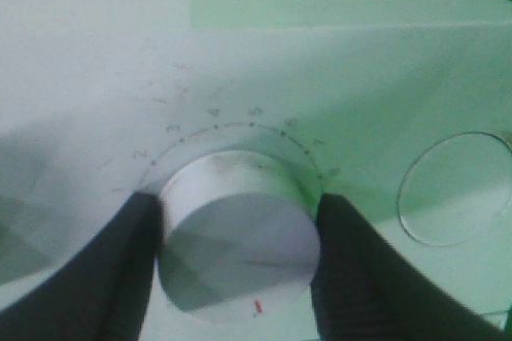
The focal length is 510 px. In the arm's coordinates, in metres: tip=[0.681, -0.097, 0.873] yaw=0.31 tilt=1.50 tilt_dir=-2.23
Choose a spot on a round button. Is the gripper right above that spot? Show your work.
Round button: at (458, 188)
Where the gripper would land: (235, 237)
Gap right in the image ≈ -0.009 m (measured in the arm's xy plane; from this camera angle, the point appears right of the landing spot)
Gap up in the image ≈ -0.002 m
Image right, in the arm's axes = (cos(yaw), sin(yaw)) = (cos(0.31), sin(0.31)) = (0.952, 0.305)
Image up, in the arm's axes = (-sin(yaw), cos(yaw)) = (-0.305, 0.952)
Move = gap right × image right + gap up × image up = -0.009 × (0.952, 0.305) + (-0.002) × (-0.305, 0.952) = (-0.008, -0.005) m
Goal = tip + move = (0.681, -0.097) + (-0.008, -0.005) = (0.673, -0.102) m
Length of the move = √((-0.008)² + (-0.005)²) = 0.009 m
Lined up (within 0.02 m)? 0.009 < 0.02, so yes
